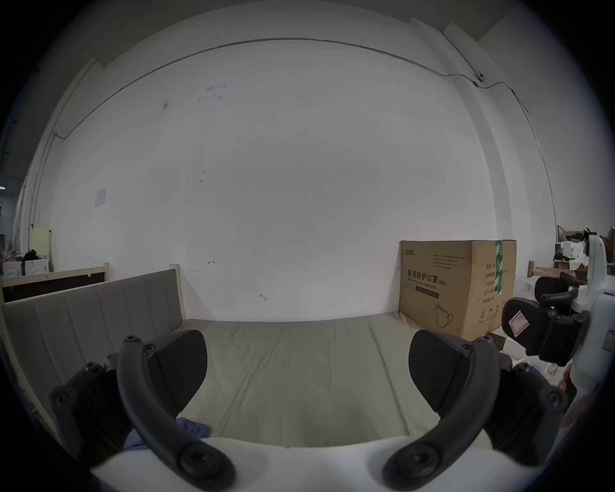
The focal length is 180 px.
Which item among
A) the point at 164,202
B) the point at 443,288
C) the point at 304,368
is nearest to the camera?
the point at 304,368

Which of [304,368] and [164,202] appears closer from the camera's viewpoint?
[304,368]

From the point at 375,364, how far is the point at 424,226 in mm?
1022

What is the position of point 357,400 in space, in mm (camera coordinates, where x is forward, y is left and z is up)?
(416, -154, -471)

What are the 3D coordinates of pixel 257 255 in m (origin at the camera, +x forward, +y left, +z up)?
(1.082, 0.305, -0.050)

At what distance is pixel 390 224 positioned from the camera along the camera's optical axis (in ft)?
3.754

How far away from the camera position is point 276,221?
3.568 ft

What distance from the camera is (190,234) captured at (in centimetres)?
104.3

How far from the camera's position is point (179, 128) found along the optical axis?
1.005 meters

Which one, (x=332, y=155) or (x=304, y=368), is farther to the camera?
(x=332, y=155)

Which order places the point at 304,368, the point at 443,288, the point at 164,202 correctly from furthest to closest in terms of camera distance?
the point at 164,202 → the point at 443,288 → the point at 304,368

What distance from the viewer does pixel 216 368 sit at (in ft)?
1.840

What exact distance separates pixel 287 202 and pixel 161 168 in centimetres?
104.2

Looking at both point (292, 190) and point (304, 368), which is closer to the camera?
point (304, 368)

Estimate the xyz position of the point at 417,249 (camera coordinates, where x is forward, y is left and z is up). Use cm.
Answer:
(98.0, -66.3, -1.7)

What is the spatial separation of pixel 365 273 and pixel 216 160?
1.254 meters

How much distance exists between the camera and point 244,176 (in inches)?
41.92

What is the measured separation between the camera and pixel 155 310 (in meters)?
0.716

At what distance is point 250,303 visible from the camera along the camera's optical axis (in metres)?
1.081

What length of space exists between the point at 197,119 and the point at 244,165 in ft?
2.134

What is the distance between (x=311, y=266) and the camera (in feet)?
3.643

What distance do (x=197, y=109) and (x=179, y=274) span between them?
1.302 metres

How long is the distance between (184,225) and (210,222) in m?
0.207
